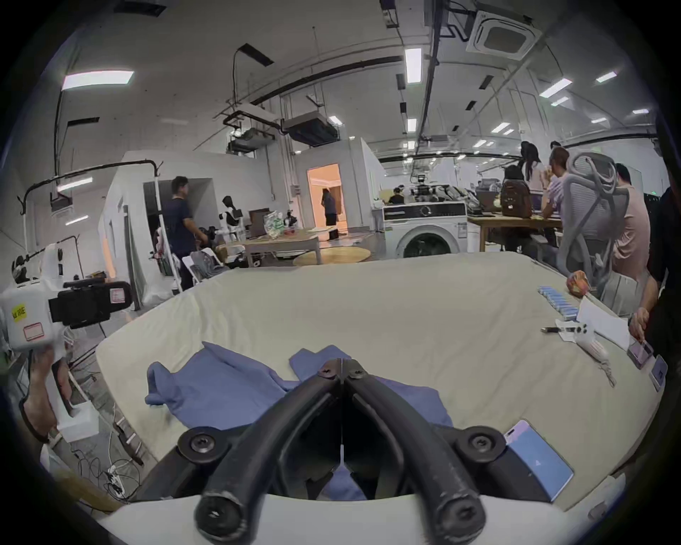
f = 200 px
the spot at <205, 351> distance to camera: 44.2 centimeters.
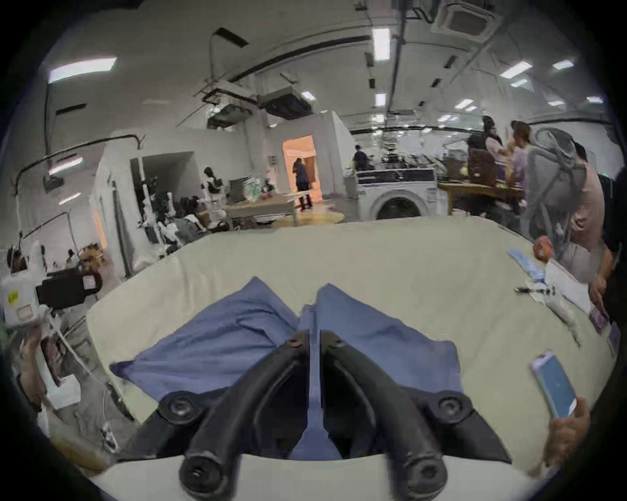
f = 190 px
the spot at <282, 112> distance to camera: 455.1 centimeters.
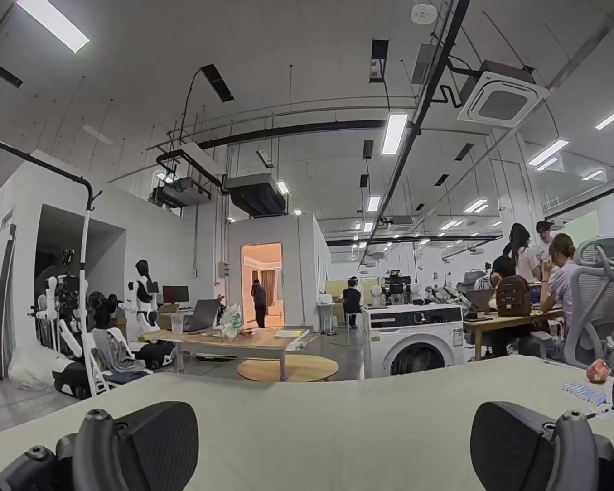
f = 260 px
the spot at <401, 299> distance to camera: 248.9 centimeters.
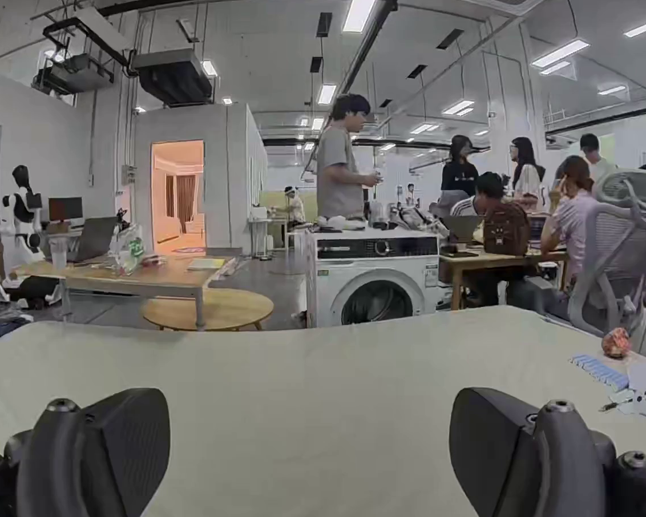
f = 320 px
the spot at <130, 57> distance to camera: 419.8 centimeters.
